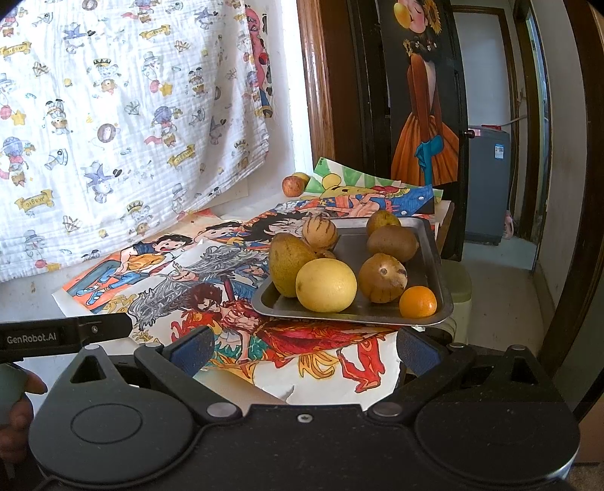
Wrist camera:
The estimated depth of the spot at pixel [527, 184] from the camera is 69.3 inches.
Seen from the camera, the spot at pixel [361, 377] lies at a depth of 6.7 inches.
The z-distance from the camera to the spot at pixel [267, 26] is 24.9 inches.
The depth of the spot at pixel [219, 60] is 20.6 inches.
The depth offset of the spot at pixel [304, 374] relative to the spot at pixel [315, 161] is -26.1 inches.
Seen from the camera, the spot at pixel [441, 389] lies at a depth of 2.4 inches.
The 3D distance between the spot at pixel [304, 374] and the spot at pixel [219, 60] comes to 26.7 inches.
